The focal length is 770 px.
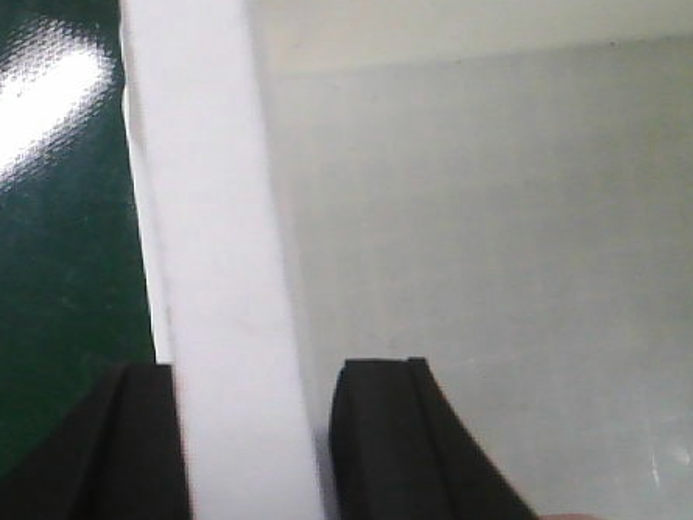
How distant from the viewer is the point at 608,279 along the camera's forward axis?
344 mm

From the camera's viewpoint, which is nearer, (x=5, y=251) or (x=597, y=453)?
(x=597, y=453)

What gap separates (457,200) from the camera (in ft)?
1.09

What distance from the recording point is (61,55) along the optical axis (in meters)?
0.42

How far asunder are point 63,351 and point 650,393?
266 mm

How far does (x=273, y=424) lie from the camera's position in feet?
0.31

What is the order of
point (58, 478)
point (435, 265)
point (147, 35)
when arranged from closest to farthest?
point (58, 478), point (147, 35), point (435, 265)

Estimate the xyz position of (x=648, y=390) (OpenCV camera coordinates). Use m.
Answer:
(0.125, 0.054, 0.343)

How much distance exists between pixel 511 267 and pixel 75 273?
0.697 feet

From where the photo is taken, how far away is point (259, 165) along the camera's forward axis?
0.337 feet

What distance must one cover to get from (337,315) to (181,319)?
230 mm

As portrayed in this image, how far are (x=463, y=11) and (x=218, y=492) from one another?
0.799 ft

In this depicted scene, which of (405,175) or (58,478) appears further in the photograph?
(405,175)

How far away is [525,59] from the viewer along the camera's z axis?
344mm

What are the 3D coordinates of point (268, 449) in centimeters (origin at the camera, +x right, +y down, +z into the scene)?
(-0.9, 2.2, 9.2)

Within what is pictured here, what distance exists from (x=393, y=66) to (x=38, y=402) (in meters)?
0.23

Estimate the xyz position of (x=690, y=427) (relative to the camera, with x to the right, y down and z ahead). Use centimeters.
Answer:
(14.2, 6.9, 34.4)

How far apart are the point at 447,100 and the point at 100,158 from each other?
190mm

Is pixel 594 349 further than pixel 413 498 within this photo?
Yes

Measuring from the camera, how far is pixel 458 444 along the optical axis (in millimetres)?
93

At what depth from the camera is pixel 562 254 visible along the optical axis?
1.119 ft

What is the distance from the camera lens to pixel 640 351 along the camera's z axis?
13.56 inches

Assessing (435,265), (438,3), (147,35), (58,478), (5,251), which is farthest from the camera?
(5,251)
